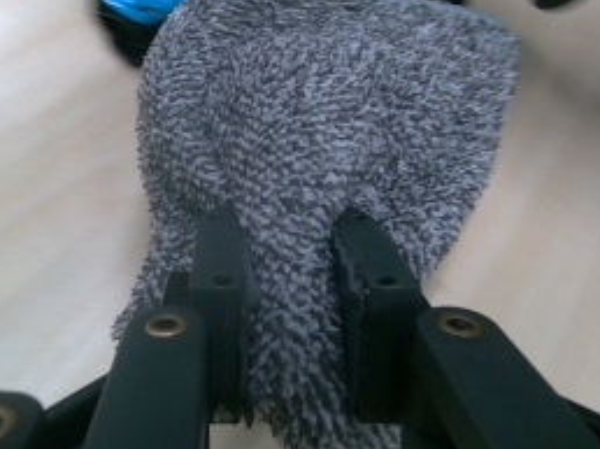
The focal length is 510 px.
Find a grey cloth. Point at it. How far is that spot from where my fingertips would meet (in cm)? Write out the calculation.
Where the fingertips would meet: at (275, 247), depth ≈ 11.4 cm
Grey cloth: at (326, 89), depth ≈ 10.9 cm
Ahead = object depth − fingertip depth = 10.9 − 11.4 = -0.5 cm
Right of the fingertips ≈ 1.1 cm
Down from the fingertips ≈ -3.4 cm
Total distance = √(ahead² + right² + down²) = √((-0.5)² + 1.1² + (-3.4)²) = 3.6 cm
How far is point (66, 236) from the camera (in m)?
0.156
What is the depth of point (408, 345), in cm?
7.4
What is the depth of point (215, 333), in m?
0.075
